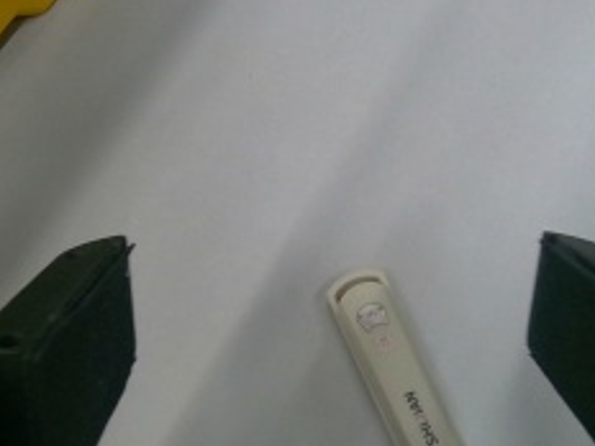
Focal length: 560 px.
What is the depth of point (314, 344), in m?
0.138
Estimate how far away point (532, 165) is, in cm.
14.7
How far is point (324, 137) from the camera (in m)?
0.158
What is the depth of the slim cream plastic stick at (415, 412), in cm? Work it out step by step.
Actual span ≈ 1.3 cm
Opposite edges: (386, 426), (440, 402)
Apparent span = sqrt((440 - 386)^2 + (426 - 402)^2) = 59 px
Depth = focal length * actual span / apparent span = 560 * 1.3 / 59 = 12.3 cm
